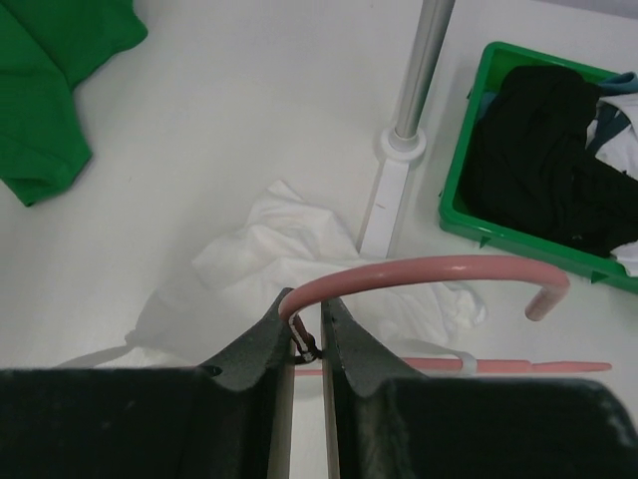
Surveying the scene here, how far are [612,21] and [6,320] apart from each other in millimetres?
872

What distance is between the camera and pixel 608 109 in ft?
1.398

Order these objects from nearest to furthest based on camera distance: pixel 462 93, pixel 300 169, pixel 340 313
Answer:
1. pixel 340 313
2. pixel 300 169
3. pixel 462 93

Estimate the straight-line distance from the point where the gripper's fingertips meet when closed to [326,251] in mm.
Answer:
280

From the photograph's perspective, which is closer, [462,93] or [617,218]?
[617,218]

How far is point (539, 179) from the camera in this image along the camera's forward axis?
38.1 cm

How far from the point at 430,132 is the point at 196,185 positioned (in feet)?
0.980

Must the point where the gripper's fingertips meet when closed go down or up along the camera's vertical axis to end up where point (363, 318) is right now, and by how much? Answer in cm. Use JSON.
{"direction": "down", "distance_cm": 5.5}

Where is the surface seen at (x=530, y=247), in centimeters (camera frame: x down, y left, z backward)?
(0.5, -21.1, -38.7)

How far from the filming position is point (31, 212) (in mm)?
461

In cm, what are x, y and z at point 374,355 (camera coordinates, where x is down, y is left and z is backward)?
(2.5, -1.2, -8.5)

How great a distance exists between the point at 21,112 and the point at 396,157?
1.501 feet

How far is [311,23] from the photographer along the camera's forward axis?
21.87 inches

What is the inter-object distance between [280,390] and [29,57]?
580 mm

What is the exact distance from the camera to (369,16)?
22.01 inches

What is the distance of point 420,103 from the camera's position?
0.389m

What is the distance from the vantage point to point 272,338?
0.095m

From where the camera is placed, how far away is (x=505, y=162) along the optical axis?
0.389 meters

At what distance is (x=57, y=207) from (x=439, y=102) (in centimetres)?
49.5

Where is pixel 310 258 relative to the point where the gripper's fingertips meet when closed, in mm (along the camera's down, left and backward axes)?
(-3, 5, -259)

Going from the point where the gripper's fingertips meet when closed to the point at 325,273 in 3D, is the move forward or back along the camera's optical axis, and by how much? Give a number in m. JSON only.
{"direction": "forward", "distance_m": 0.249}

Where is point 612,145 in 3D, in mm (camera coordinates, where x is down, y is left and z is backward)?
(-102, -307, -403)

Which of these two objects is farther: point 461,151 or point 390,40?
point 390,40

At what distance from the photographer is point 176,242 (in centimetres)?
44.8

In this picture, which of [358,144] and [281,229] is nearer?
[281,229]

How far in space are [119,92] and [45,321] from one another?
0.305 m

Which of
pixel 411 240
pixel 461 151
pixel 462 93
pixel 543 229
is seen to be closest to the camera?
pixel 543 229
